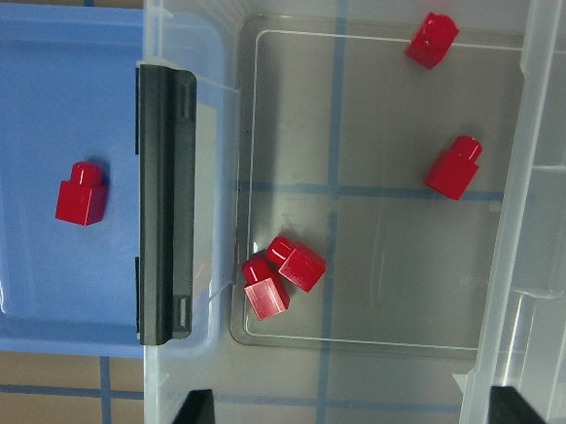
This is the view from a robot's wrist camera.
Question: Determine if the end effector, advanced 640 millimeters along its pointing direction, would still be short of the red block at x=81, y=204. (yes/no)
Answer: No

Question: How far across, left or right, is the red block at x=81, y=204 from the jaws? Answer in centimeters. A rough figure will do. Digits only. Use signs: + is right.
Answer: -24

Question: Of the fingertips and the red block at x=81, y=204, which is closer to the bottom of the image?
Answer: The fingertips

